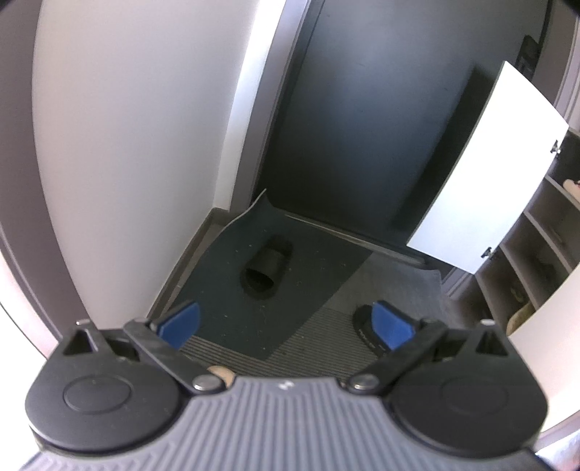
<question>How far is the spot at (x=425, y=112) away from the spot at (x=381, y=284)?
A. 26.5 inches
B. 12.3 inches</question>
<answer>A</answer>
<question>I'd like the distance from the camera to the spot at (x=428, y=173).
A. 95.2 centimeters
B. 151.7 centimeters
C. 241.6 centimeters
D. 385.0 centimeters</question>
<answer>A</answer>
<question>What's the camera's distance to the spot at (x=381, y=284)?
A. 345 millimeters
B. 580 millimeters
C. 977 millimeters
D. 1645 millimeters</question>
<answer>C</answer>
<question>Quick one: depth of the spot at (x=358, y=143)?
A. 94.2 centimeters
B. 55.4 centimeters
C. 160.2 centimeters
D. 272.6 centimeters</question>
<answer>A</answer>
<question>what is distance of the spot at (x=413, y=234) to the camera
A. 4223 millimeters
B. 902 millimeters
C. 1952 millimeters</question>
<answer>B</answer>
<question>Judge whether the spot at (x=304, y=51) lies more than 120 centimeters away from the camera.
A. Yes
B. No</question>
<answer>B</answer>
